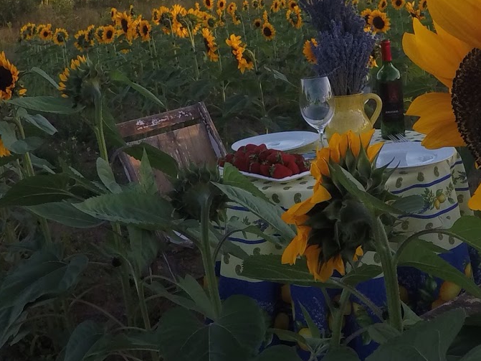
Query: Which of the wine bottle @ (x=391, y=95) and the wine glass @ (x=317, y=103) is the physically bigger object?
Result: wine bottle
Query: How much does the white plate @ (x=279, y=141) measure along its longest side? [m] Round it.
Result: 0.3
Query: Calculate the distance from the white plate @ (x=279, y=141) to the bowl of strawberry @ (x=266, y=162). [m] Round it.
Result: 0.4
